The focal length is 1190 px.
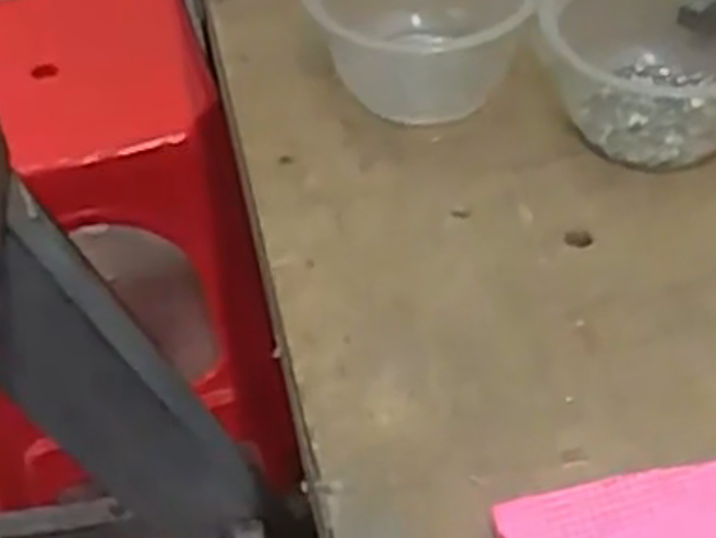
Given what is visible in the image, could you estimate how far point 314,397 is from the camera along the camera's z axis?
0.482 m

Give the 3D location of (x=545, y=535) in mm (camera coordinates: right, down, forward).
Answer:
(66, 94, 416)

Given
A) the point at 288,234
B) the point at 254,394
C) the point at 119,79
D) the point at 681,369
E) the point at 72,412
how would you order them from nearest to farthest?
the point at 681,369 < the point at 288,234 < the point at 72,412 < the point at 119,79 < the point at 254,394

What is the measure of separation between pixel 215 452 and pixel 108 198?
9.73 inches

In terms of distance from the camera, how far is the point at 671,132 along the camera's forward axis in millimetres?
566

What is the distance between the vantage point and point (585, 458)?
0.452m

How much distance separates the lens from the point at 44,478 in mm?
1160

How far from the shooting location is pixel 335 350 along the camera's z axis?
0.497m

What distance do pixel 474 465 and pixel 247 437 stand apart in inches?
29.75

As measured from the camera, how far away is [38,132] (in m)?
1.015

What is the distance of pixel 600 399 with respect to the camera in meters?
0.469

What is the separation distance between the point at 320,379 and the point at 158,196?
59.7 cm

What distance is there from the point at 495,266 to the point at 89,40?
66.0 cm

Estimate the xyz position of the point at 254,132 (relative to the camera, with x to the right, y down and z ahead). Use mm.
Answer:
(-51, -67, 589)

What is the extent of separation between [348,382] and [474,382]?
0.051 metres

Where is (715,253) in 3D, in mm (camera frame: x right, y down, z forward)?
(159, -7, 522)

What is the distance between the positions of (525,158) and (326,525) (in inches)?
8.56

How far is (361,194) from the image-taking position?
22.31 inches

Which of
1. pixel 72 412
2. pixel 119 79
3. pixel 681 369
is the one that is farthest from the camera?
pixel 119 79

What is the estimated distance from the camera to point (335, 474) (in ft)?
1.486

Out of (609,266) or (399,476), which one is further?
(609,266)

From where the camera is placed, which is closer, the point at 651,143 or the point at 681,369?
the point at 681,369

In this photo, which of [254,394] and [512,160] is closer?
[512,160]
